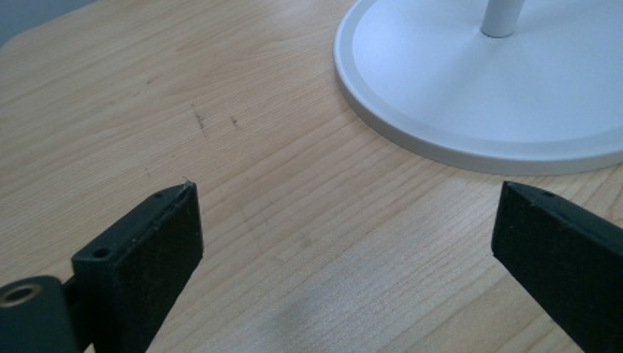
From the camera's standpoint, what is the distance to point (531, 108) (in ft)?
0.542

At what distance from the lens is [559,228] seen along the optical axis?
0.232 ft

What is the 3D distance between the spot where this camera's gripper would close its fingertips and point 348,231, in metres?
0.048

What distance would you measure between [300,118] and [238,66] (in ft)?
0.267

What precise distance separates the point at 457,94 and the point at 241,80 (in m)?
0.149

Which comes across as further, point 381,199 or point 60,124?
point 60,124

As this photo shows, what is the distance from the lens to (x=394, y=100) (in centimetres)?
18.5

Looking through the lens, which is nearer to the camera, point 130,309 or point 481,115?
point 130,309

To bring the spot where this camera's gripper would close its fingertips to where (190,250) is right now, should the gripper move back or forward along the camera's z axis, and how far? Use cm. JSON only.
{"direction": "back", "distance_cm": 2.5}

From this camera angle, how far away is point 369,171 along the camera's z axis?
0.570 ft

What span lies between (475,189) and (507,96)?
0.058 m

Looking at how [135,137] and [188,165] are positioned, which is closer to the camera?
[188,165]

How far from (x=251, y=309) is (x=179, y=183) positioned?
0.091m

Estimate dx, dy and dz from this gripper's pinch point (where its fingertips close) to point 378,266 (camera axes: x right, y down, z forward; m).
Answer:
(0.021, 0.033, 0.031)

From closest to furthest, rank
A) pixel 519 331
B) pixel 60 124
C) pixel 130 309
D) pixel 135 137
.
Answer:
1. pixel 130 309
2. pixel 519 331
3. pixel 135 137
4. pixel 60 124

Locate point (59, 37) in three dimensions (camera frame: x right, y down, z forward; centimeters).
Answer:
(-26.5, -14.6, 33.2)

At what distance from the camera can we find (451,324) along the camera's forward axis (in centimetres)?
12.7

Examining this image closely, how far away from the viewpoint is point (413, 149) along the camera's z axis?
0.173 meters

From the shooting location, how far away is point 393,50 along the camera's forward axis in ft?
0.687

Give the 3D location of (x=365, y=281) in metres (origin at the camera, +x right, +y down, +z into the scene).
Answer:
(0.024, 0.047, 0.142)

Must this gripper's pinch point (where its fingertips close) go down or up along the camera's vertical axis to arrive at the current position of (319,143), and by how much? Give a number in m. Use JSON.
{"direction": "up", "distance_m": 0.027}

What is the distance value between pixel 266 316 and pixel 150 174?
0.394 feet

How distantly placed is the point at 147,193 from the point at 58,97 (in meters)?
0.160

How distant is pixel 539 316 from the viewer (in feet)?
0.404

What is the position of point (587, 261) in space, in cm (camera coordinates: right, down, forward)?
(5.6, 1.7, 6.5)

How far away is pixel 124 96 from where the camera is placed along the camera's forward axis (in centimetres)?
25.3

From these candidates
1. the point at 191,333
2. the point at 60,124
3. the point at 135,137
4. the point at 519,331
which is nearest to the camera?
the point at 519,331
